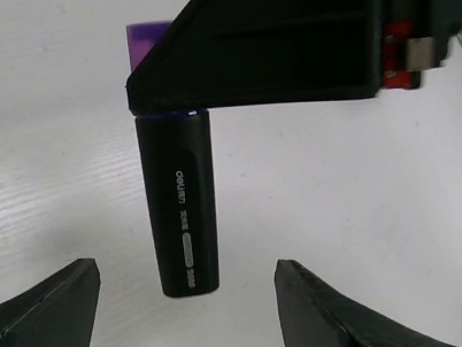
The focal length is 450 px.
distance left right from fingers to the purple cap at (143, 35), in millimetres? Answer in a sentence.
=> Seen from the wrist camera, the purple cap at (143, 35) is offset from the fingertips by 14 millimetres left.
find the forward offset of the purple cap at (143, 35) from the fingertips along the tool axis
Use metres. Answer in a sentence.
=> Moving straight along its axis, the tool tip reaches the level of the purple cap at (143, 35) after 0.059 metres.
